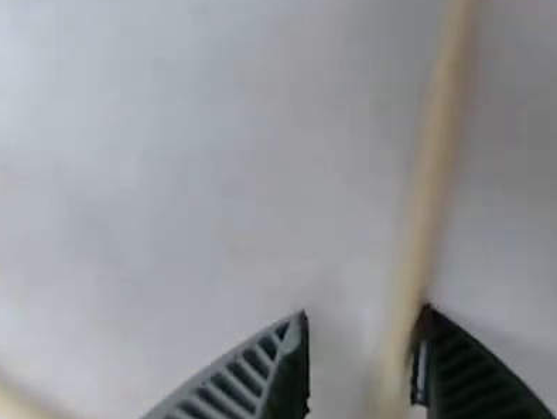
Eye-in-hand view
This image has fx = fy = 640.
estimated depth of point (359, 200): 13.6 cm
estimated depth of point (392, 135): 13.1 cm
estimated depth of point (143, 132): 13.7 cm
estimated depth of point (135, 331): 15.3 cm
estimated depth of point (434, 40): 12.3 cm
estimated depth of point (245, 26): 12.8 cm
